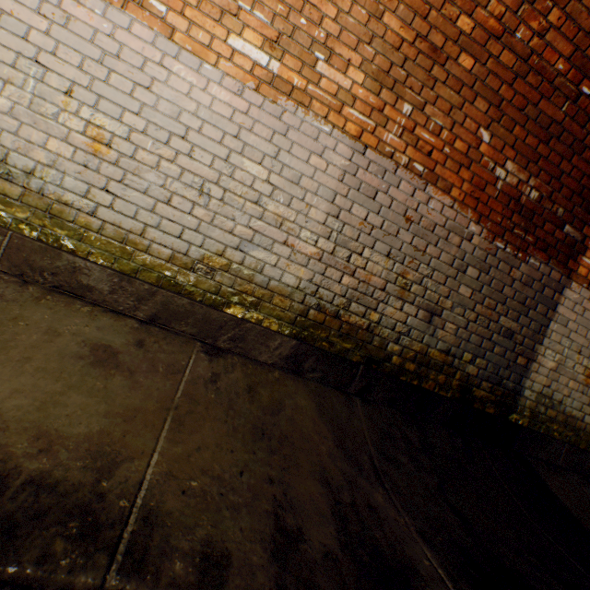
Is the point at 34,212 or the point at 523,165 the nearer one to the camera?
the point at 34,212

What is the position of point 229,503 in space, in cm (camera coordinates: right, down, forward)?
(-25, 80, 113)

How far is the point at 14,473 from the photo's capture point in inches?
35.3

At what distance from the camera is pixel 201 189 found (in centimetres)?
211

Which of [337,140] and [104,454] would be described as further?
[337,140]

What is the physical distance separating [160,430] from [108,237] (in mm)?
1353

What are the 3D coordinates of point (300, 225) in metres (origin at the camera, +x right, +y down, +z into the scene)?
(0.04, -0.54, 2.30)

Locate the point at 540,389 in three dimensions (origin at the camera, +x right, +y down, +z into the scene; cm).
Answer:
(252, 97, 303)

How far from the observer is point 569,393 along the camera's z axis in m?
3.13

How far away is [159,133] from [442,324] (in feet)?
8.96

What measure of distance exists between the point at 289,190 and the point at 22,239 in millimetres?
1736

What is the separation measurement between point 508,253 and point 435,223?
86cm

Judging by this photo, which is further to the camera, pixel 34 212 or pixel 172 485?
pixel 34 212

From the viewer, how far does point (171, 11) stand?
6.47 feet

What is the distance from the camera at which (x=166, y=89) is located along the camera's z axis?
79.0 inches

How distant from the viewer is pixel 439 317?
2672 mm

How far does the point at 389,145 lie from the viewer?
7.95ft

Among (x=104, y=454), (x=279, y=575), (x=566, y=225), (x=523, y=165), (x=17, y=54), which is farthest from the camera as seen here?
(x=566, y=225)

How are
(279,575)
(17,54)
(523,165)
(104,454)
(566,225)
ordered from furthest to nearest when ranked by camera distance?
(566,225) → (523,165) → (17,54) → (104,454) → (279,575)

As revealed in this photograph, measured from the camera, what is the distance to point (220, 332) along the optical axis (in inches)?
82.4

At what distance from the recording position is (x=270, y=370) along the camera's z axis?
208 centimetres

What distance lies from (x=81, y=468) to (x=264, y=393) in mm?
1026

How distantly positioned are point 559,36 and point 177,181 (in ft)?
10.7
